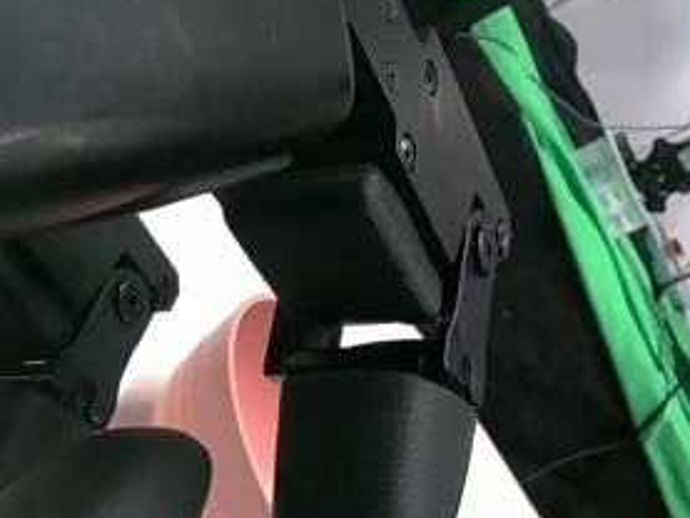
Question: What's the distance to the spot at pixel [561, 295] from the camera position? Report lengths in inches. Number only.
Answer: 40.8

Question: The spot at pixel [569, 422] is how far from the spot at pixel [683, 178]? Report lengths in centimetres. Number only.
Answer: 63.2

